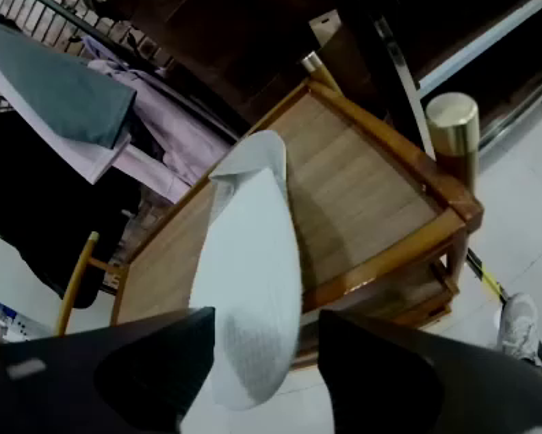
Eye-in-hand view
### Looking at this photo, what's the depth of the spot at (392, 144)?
approximately 0.125 m

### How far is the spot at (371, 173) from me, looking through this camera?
approximately 0.137 m

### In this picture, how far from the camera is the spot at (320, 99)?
approximately 0.232 m

